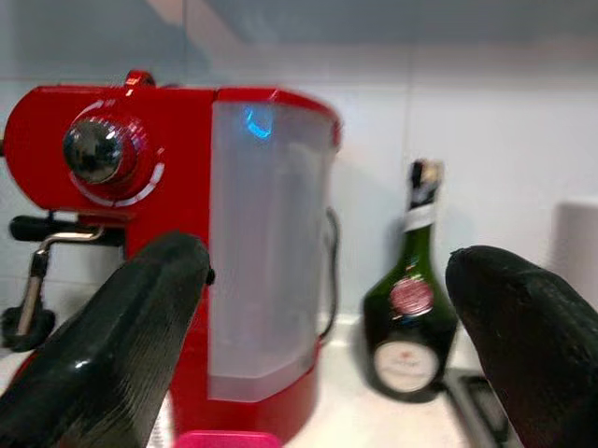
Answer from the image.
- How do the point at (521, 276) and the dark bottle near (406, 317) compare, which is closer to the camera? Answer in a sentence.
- The point at (521, 276) is nearer the lens.
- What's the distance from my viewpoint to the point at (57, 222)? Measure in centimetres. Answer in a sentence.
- I'd estimate 35.0 cm.
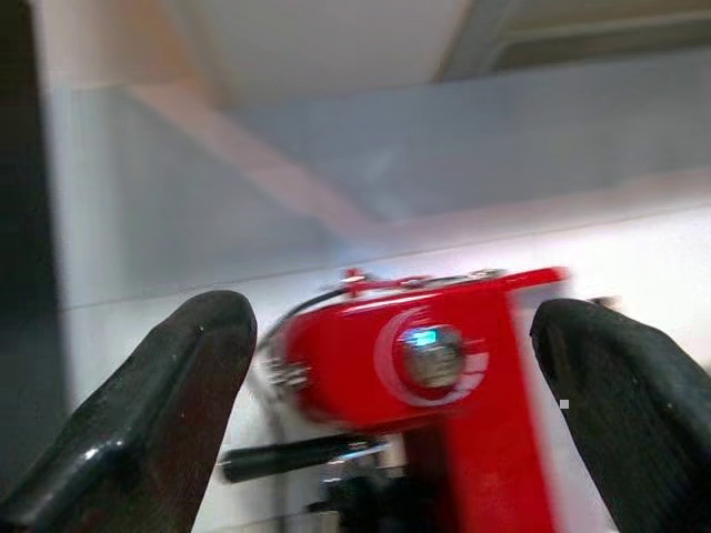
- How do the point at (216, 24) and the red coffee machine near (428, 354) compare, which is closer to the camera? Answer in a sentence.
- The red coffee machine near (428, 354) is nearer the lens.
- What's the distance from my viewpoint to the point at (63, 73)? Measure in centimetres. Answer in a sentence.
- I'd estimate 59.2 cm.
